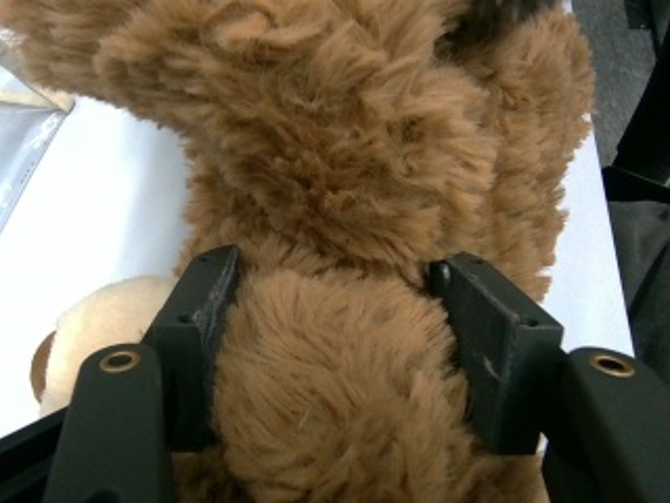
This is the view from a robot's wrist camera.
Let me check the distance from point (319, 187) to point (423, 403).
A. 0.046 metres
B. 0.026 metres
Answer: A
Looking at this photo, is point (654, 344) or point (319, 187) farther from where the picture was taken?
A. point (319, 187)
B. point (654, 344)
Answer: B
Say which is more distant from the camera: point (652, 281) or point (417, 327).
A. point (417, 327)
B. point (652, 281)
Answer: B
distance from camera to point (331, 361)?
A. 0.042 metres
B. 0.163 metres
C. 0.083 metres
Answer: C
